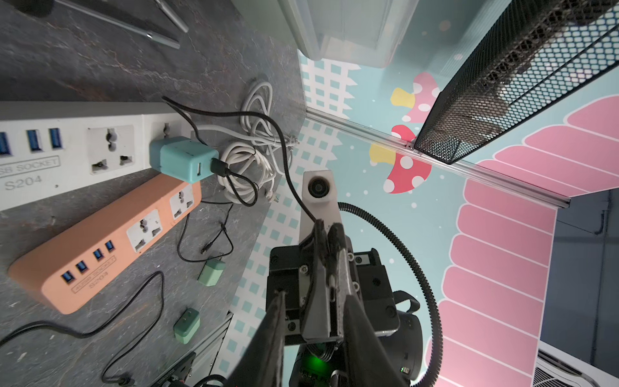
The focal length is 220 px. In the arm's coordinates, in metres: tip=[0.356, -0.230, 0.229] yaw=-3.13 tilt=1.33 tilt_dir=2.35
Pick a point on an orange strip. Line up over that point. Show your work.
Orange strip: at (100, 255)
Spot straight below the gripper: left of the picture
Error right in the picture ≈ -0.036 m (as if seen from straight overhead; perspective puts the point's pixel right of the landing spot)
Error up in the picture ≈ -0.089 m
Picture right, in the arm's axes = (cos(yaw), sin(yaw)) = (cos(-3.13), sin(-3.13)) = (-1.000, -0.012)
Picture up, in the arm's axes = (-sin(yaw), cos(yaw)) = (0.012, -1.000)
Move = error right · picture right + error up · picture up = -0.036 · (-1.000, -0.012) + (-0.089) · (0.012, -1.000) = (0.035, 0.089) m
New position = tip + move = (0.356, -0.230) + (0.035, 0.089) = (0.391, -0.141) m
Length of the move = √(0.035² + 0.089²) = 0.096 m
Lined up to begin with (within 0.02 m)? 0.096 ≥ 0.02, so no
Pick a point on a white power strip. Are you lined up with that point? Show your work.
White power strip: at (66, 150)
Spot straight below the gripper: left of the picture
Error right in the picture ≈ 0.028 m
Error up in the picture ≈ -0.020 m
Picture right, in the arm's axes = (cos(yaw), sin(yaw)) = (cos(-3.13), sin(-3.13)) = (-1.000, -0.012)
Picture up, in the arm's axes = (-sin(yaw), cos(yaw)) = (0.012, -1.000)
Move = error right · picture right + error up · picture up = 0.028 · (-1.000, -0.012) + (-0.020) · (0.012, -1.000) = (-0.028, 0.020) m
New position = tip + move = (0.356, -0.230) + (-0.028, 0.020) = (0.328, -0.210) m
Length of the move = √((-0.028)² + 0.020²) = 0.034 m
Lined up (within 0.02 m)? 0.034 ≥ 0.02, so no
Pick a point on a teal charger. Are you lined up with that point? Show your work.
Teal charger: at (182, 159)
Spot straight below the gripper: left of the picture
Error right in the picture ≈ 0.058 m
Error up in the picture ≈ -0.068 m
Picture right, in the arm's axes = (cos(yaw), sin(yaw)) = (cos(-3.13), sin(-3.13)) = (-1.000, -0.012)
Picture up, in the arm's axes = (-sin(yaw), cos(yaw)) = (0.012, -1.000)
Move = error right · picture right + error up · picture up = 0.058 · (-1.000, -0.012) + (-0.068) · (0.012, -1.000) = (-0.059, 0.067) m
New position = tip + move = (0.356, -0.230) + (-0.059, 0.067) = (0.297, -0.163) m
Length of the move = √((-0.059)² + 0.067²) = 0.089 m
Lined up (within 0.02 m)? 0.089 ≥ 0.02, so no
